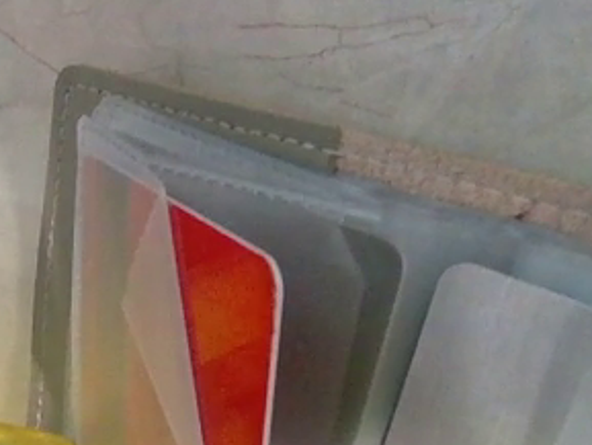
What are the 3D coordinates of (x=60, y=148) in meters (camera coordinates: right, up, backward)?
(-0.043, 0.013, -0.146)

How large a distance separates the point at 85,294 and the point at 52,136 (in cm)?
3.2

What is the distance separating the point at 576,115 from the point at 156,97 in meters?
0.064

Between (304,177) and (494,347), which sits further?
(304,177)

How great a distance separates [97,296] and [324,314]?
0.143 feet

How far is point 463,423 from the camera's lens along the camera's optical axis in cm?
9.2

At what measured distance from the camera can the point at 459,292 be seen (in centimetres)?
9.3

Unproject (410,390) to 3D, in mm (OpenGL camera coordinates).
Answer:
(14, -20, -98)

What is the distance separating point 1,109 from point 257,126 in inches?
2.53

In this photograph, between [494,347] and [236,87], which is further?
[236,87]

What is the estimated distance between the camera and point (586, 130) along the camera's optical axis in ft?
0.313

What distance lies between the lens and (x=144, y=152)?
0.128 meters

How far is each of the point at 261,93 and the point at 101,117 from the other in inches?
1.28

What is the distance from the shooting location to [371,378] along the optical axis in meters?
0.102

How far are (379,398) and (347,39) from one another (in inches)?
1.88

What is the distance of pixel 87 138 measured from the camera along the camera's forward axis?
0.138 m

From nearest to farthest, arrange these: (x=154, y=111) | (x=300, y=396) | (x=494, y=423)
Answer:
(x=494, y=423) < (x=300, y=396) < (x=154, y=111)

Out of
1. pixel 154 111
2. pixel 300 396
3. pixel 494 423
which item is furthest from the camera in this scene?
pixel 154 111

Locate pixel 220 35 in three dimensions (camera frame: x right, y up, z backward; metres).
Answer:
(-0.012, 0.028, -0.125)

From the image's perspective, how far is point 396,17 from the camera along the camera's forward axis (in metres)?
0.109

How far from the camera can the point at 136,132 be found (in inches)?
5.15

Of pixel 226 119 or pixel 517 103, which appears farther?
pixel 226 119

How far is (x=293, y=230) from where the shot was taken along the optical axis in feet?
0.364
